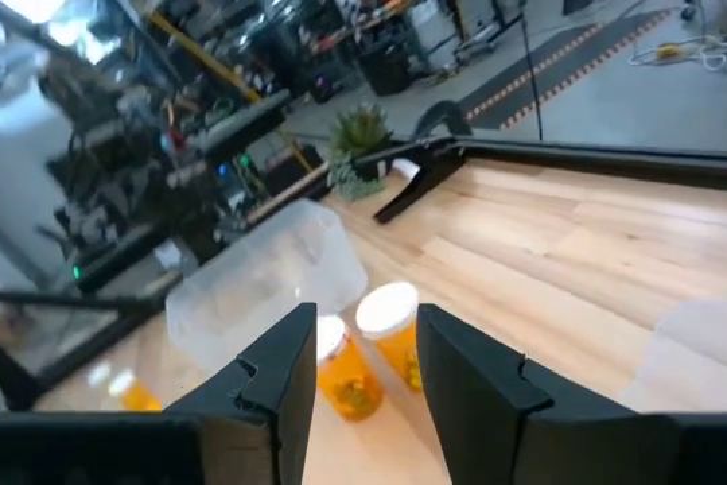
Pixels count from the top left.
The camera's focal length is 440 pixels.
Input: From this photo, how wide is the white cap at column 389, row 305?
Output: 0.044 meters
